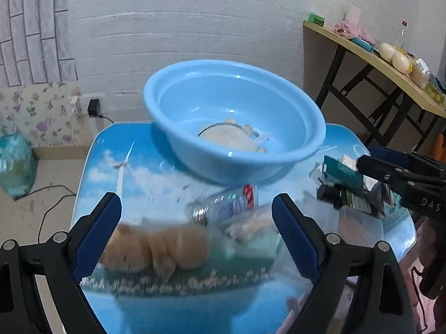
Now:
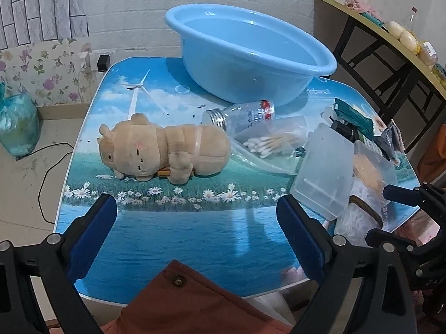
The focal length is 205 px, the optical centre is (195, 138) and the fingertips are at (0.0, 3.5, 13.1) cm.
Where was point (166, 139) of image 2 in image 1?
[149, 250]
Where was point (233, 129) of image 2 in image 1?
[214, 220]
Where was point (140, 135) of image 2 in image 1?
[126, 246]
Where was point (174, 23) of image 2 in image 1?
[151, 110]
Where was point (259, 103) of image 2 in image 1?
[241, 189]
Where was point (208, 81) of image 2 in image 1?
[192, 163]
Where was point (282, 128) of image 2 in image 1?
[263, 213]
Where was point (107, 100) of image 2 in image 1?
[94, 181]
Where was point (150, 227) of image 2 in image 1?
[141, 311]
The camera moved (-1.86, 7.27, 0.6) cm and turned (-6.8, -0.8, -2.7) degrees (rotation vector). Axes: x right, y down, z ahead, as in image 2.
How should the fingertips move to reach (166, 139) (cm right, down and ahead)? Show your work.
In image 1: (149, 250)
Lens distortion: too large to triangulate
Depth ≈ 15.9 cm
Right of the camera = (x - centre x) · depth / focal length = (166 - 195) · 15.9 / 205 = -2.2 cm
Down from the camera = (y - centre y) · depth / focal length = (139 - 138) · 15.9 / 205 = 0.1 cm
From the fingertips = (right, down, depth) - fingertips = (-2.2, 0.1, 15.9) - (0.0, 3.5, 13.1) = (-2.2, -3.4, 2.8) cm
Between the fingers? no
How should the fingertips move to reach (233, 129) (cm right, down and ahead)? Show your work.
In image 1: (214, 220)
Lens distortion: small
Corrected for the turn = (214, 220) rotated by (6.8, 0.8, 2.7) degrees = (213, 194)
Shift in y = 194 - 129 = 65 px
Pixels from centre = 194 - 138 = 56 px
Depth = (focal length · move down - pixels from centre · move ahead) / shift = (205 · 7.27 - 56 · 0.6) / 65 = (1490.35 - 33.6) / 65 = 1456.75 / 65 = 22.4 cm
Right of the camera = (x - centre x) · depth / focal length = (233 - 195) · 22.4 / 205 = 4.2 cm
Down from the camera = (y - centre y) · depth / focal length = (129 - 138) · 22.4 / 205 = -1.0 cm
From the fingertips = (right, down, depth) - fingertips = (4.2, -1.0, 22.4) - (0.0, 3.5, 13.1) = (4.2, -4.5, 9.3) cm
Between the fingers? no
